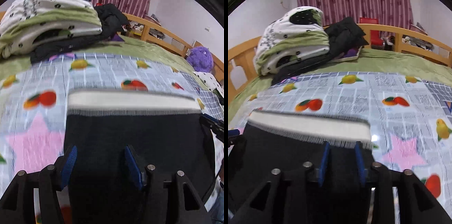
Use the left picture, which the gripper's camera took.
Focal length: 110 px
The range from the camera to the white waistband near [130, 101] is 0.183m.
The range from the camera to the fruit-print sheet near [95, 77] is 0.294m.
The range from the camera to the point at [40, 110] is 0.193m.
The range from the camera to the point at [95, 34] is 0.440m.
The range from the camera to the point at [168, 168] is 0.130m.
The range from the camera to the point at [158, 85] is 0.351m.
